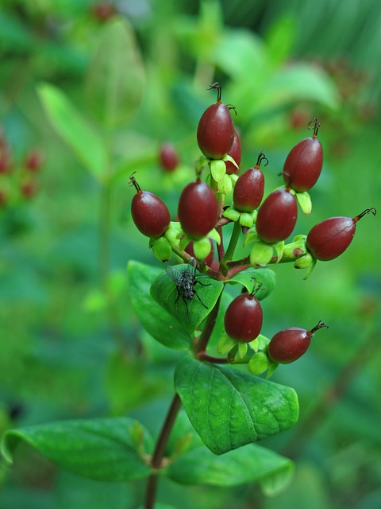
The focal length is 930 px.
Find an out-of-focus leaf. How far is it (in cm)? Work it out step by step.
Pixel: (116, 75)
Endpoints: (111, 127), (121, 18)
Apparent span = √((121 - 111)² + (127 - 18)²) = 109 px
Real span ≈ 3.3 cm
Depth = focal length × real span / apparent span = 930 × 3.3 / 109 = 28.2 cm
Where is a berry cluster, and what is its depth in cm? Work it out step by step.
Pixel: (249, 228)
Endpoints: (216, 83), (268, 374)
Apparent span = √((268 - 216)² + (374 - 83)²) = 296 px
Real span ≈ 5.1 cm
Depth = focal length × real span / apparent span = 930 × 5.1 / 296 = 16.0 cm
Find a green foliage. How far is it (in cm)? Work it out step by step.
Pixel: (232, 404)
Endpoints: (175, 386), (294, 423)
Apparent span = √((294 - 175)² + (423 - 386)²) = 125 px
Real span ≈ 2.2 cm
Depth = focal length × real span / apparent span = 930 × 2.2 / 125 = 16.4 cm
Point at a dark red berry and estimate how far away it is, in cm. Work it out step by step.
Pixel: (215, 130)
Endpoints: (213, 158), (217, 83)
Apparent span = √((217 - 213)² + (158 - 83)²) = 75 px
Real span ≈ 1.3 cm
Depth = focal length × real span / apparent span = 930 × 1.3 / 75 = 16.1 cm
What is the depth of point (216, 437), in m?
0.161
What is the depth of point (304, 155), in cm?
16.0
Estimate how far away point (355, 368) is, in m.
0.343
